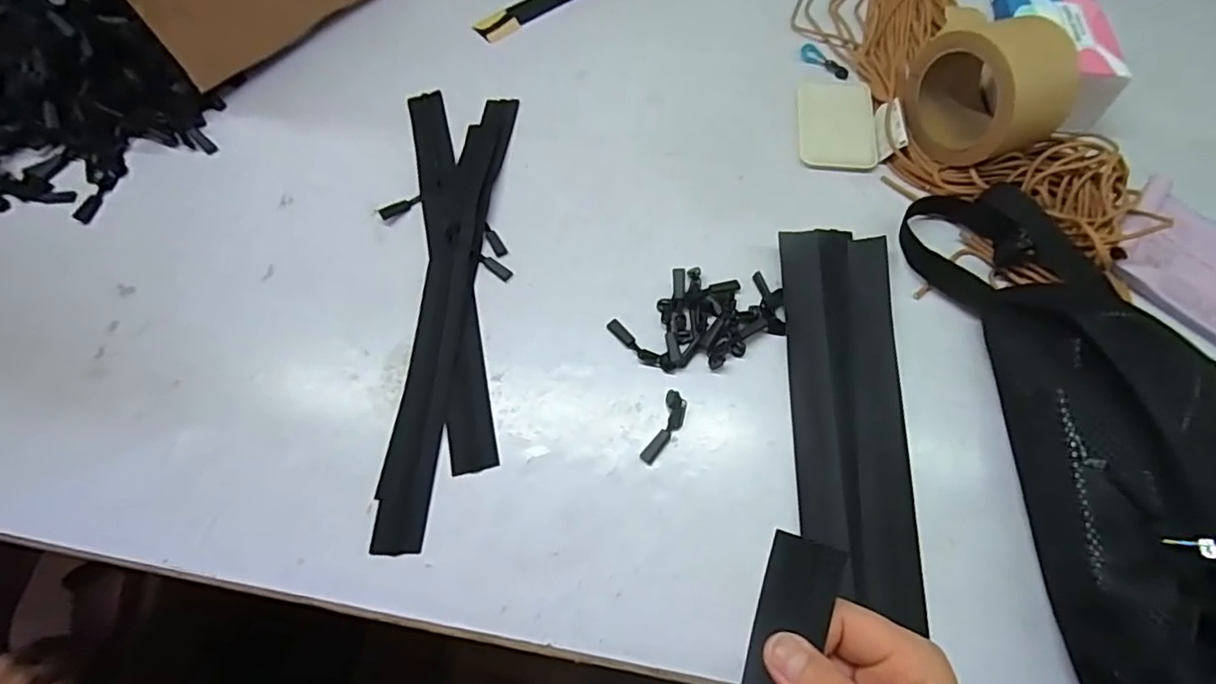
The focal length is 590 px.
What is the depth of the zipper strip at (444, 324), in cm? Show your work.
Edge pixels: (435, 92), (396, 557)
Actual size ≈ 35.7 cm
Apparent size = √((435 − 396)² + (557 − 92)²) = 467 px
Distance = focal length × actual size / apparent size = 590 × 35.7 / 467 = 45.1 cm
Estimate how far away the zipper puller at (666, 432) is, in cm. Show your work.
Edge pixels: (678, 391), (646, 465)
Actual size ≈ 5.5 cm
Apparent size = √((678 − 646)² + (465 − 391)²) = 81 px
Distance = focal length × actual size / apparent size = 590 × 5.5 / 81 = 40.1 cm
